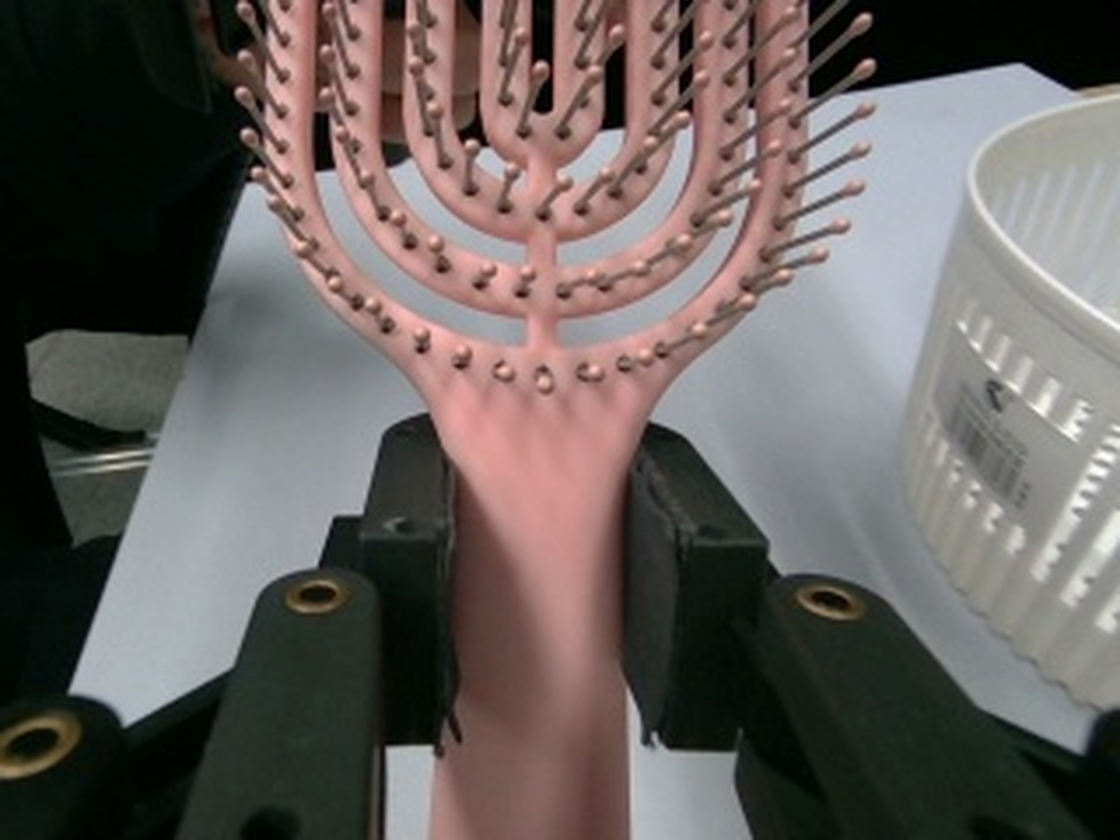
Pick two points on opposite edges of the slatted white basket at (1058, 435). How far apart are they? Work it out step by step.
Actual size ≈ 15.9 cm
Edge pixels: (1050, 110), (1050, 677)
Apparent size = 677 - 110 = 567 px
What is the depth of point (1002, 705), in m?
0.193
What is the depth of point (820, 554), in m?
0.234
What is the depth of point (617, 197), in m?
0.075
